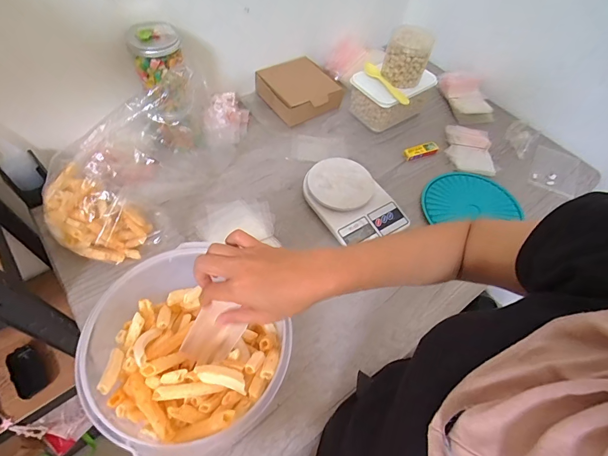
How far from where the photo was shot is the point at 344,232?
66.4 cm

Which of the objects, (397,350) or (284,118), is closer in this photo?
(397,350)

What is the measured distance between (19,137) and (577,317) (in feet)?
2.71

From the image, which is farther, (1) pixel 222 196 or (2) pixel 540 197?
(2) pixel 540 197

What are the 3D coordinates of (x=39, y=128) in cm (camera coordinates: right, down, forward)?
(-48.8, -18.4, 63.4)

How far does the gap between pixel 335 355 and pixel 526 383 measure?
1.225ft

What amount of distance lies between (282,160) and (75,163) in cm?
39.8

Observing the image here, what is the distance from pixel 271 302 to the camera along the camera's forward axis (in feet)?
1.04

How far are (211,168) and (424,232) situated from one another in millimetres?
480

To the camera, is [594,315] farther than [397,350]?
No

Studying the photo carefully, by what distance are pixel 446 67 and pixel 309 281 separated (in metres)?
0.99

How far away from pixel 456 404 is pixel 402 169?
0.65 metres

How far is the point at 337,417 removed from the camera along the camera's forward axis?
0.42 metres

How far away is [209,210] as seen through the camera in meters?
0.67

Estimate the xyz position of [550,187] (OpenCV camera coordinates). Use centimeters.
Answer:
(60.6, -9.9, 84.4)

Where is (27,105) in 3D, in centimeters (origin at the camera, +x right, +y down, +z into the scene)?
(-48.5, -21.5, 60.3)

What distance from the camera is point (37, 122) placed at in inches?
24.69

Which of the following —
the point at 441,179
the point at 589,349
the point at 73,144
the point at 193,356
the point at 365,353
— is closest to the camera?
the point at 589,349

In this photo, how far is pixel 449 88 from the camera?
3.234 ft

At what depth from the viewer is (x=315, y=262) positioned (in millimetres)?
335

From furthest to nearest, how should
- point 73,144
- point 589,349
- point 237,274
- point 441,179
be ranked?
1. point 441,179
2. point 73,144
3. point 237,274
4. point 589,349

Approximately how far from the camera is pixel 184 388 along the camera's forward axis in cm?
35.1

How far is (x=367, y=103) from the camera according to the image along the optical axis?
82.5 cm
